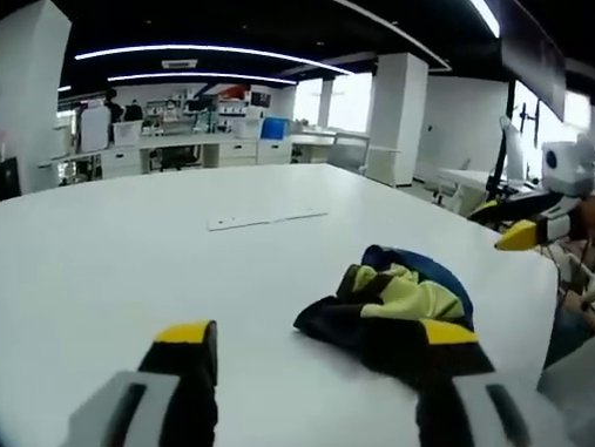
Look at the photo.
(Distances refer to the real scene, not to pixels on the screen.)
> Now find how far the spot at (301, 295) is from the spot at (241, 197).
The distance is about 430 mm.
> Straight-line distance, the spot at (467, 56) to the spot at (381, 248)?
Approximately 5096 mm.
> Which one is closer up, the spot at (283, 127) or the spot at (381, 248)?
I'd say the spot at (381, 248).
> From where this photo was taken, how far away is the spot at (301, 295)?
It's roughly 329 mm from the lens.
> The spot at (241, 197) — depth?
Approximately 688 mm.
